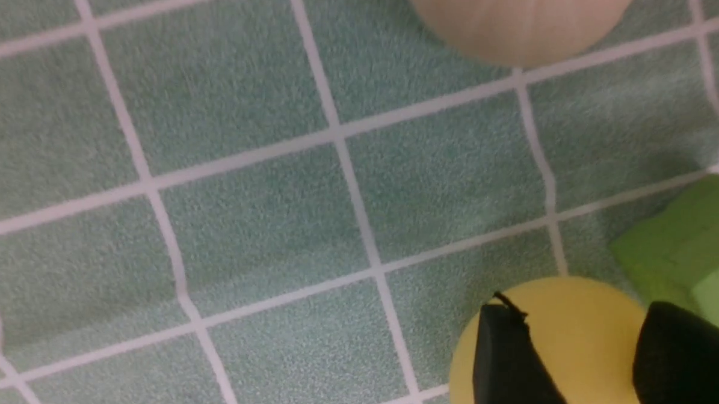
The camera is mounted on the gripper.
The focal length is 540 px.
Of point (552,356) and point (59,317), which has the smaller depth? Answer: point (552,356)
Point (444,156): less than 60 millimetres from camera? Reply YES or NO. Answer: NO
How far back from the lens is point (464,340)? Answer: approximately 142 millimetres
